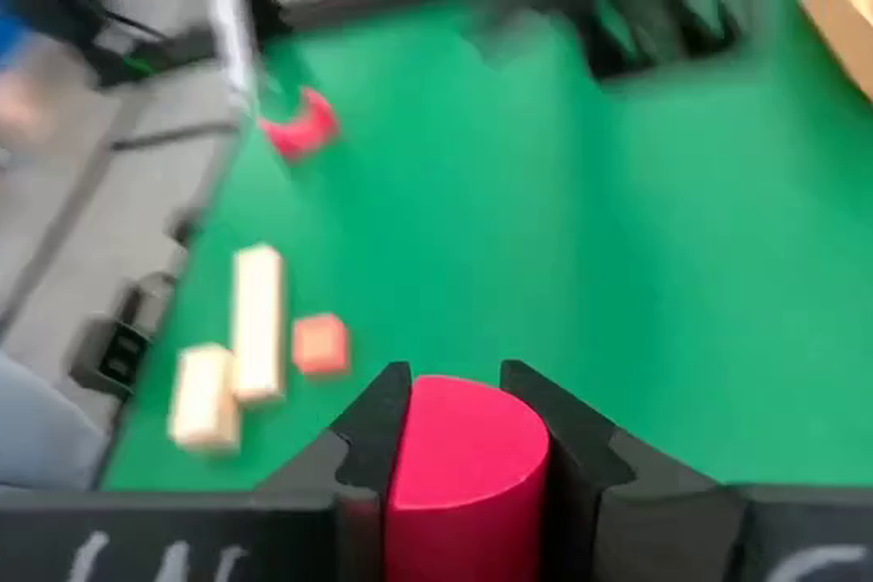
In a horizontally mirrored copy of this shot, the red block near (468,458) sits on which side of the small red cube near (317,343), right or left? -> left
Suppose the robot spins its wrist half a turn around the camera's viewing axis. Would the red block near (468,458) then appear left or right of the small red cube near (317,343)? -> left
